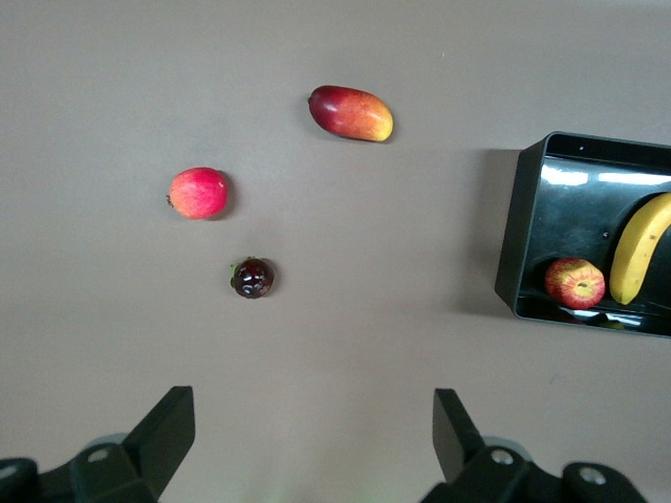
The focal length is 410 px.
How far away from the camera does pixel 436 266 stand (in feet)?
2.062

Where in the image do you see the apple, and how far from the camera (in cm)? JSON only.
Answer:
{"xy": [576, 283], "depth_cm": 55.7}

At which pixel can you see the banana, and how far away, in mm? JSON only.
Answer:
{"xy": [639, 249], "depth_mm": 574}

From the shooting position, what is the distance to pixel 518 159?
1.963ft

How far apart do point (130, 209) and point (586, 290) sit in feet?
2.243

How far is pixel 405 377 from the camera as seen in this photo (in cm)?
65.7

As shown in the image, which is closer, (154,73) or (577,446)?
(154,73)

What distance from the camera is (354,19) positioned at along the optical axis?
579 millimetres

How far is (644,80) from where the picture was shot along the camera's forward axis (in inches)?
22.78

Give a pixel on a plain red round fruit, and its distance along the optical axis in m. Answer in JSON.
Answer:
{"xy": [199, 193], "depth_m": 0.561}

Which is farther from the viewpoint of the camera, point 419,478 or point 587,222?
point 419,478

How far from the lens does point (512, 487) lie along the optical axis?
93mm

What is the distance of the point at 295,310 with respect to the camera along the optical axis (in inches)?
25.47

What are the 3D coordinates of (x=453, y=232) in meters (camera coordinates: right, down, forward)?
(0.175, -0.036, 0.621)

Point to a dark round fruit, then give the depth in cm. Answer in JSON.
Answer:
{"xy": [252, 279], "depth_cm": 59.2}

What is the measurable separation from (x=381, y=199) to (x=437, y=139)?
121 millimetres

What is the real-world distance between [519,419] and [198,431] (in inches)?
21.06

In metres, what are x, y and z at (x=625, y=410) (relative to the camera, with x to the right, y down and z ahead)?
(0.462, 0.249, 0.650)

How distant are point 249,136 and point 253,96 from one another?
58mm

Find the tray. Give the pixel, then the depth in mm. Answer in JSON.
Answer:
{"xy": [525, 231], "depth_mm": 525}

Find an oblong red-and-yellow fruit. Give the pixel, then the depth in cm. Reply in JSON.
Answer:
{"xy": [350, 112], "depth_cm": 54.7}

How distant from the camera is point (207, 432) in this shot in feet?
2.251

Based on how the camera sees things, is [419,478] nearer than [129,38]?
No
